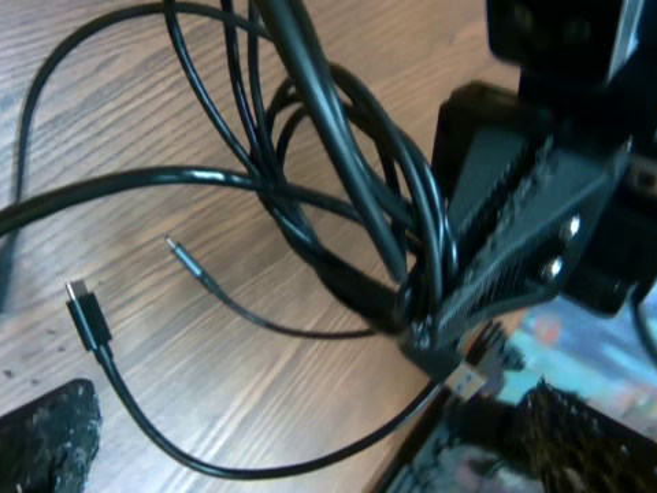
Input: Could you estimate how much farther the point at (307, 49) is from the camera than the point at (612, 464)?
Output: 2.1 centimeters
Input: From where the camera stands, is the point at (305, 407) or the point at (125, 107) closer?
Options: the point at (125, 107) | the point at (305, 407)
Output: the point at (125, 107)
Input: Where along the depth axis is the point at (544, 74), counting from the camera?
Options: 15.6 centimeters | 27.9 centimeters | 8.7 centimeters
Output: 15.6 centimeters
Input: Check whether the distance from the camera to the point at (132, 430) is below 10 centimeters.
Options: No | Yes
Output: No
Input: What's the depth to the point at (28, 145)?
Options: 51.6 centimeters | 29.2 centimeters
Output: 29.2 centimeters
